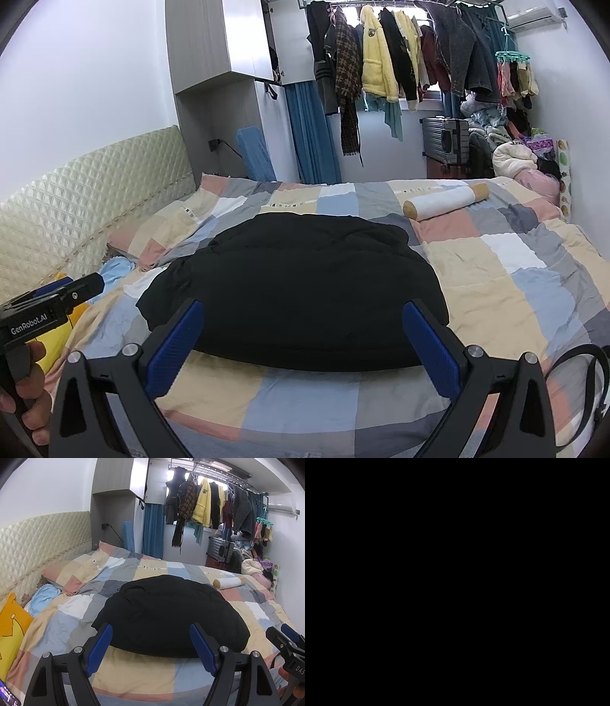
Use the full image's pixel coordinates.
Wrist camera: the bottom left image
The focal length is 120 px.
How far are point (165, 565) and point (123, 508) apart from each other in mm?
1047

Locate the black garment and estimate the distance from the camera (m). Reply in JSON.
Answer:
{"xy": [169, 614], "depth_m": 0.318}

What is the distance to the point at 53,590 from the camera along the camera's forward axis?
592mm

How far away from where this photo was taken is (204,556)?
247.8 cm

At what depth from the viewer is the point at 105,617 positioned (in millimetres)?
307

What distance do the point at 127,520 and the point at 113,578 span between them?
1.083m

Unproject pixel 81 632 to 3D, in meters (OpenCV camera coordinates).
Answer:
(-0.266, 0.183, 0.376)

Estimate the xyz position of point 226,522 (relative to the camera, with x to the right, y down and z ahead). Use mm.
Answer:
(1169, -978, 1543)

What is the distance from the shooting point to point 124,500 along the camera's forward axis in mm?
1353

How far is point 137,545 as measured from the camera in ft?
6.462

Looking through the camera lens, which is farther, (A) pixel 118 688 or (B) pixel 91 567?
(B) pixel 91 567

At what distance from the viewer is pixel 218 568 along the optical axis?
1976 millimetres

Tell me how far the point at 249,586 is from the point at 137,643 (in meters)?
1.079

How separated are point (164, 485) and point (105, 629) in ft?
8.096

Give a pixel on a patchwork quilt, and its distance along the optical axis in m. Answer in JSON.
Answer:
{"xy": [133, 671], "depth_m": 0.285}

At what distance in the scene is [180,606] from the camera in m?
0.337

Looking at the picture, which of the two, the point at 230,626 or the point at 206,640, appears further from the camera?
the point at 230,626

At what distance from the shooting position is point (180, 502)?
145.0cm

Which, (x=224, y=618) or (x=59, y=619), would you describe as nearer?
(x=224, y=618)
